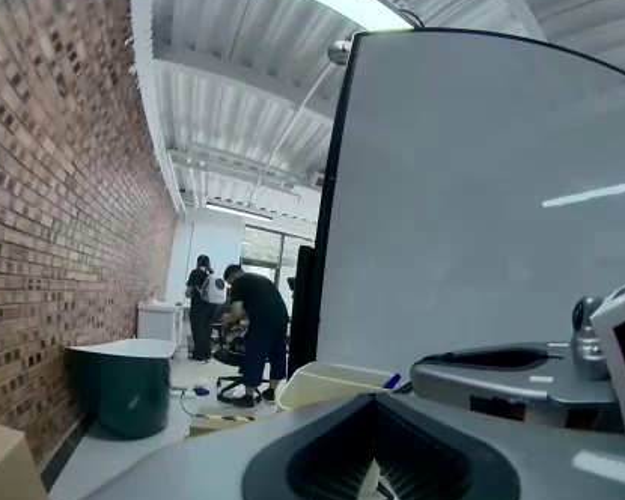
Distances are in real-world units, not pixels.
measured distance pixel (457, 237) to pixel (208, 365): 3625mm
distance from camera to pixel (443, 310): 247mm
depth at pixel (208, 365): 2997mm
